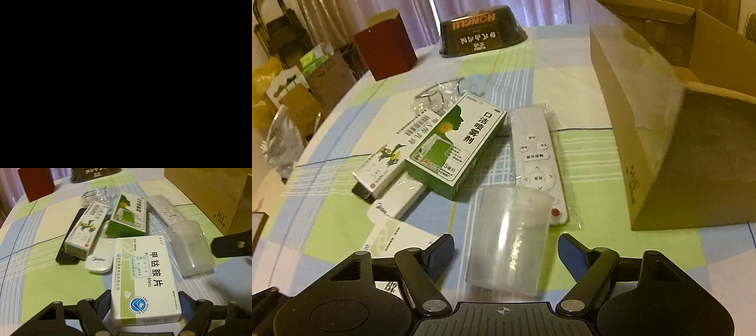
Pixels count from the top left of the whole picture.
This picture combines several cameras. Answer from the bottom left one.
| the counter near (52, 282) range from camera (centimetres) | 18.5 |
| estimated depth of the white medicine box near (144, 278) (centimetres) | 15.1 |
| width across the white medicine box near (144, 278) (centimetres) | 6.6 |
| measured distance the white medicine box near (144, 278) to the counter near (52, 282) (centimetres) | 14.5 |
